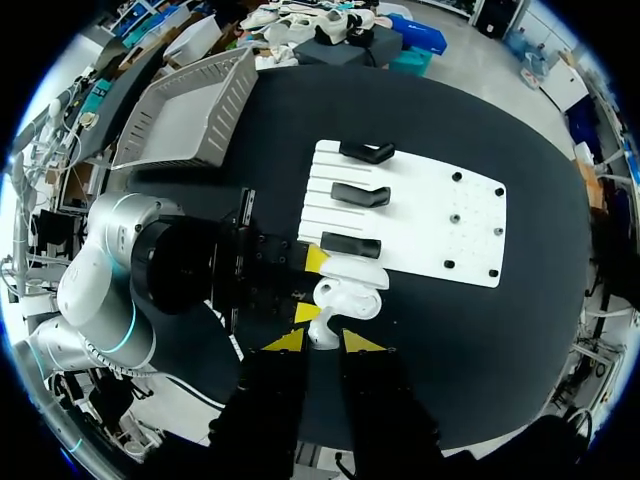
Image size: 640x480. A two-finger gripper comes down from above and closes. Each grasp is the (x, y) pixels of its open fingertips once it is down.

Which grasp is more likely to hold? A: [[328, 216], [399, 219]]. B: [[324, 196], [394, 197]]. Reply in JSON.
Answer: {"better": "B", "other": "slips"}

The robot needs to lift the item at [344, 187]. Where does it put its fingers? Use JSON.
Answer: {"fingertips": [[357, 215], [362, 182]]}

